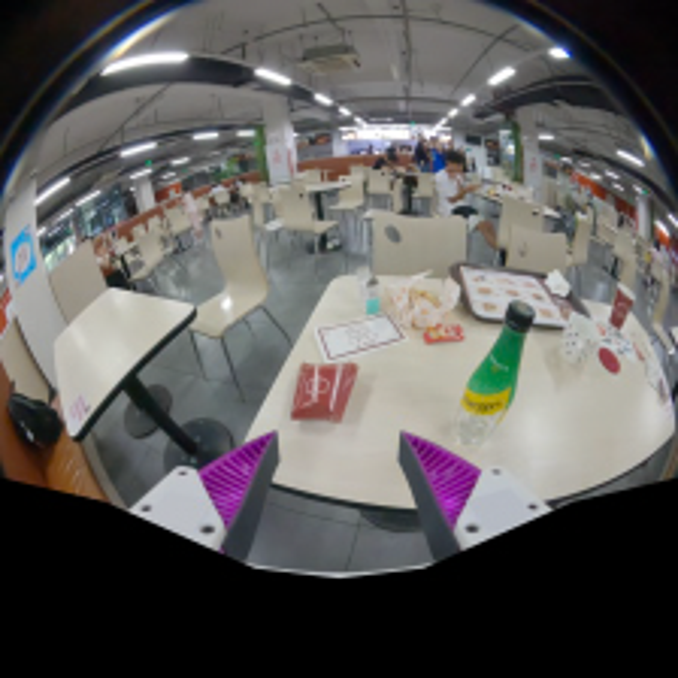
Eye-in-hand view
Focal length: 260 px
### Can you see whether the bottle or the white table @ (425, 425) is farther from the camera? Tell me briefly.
The white table is more distant.

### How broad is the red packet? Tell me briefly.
Maybe 0.086 m.

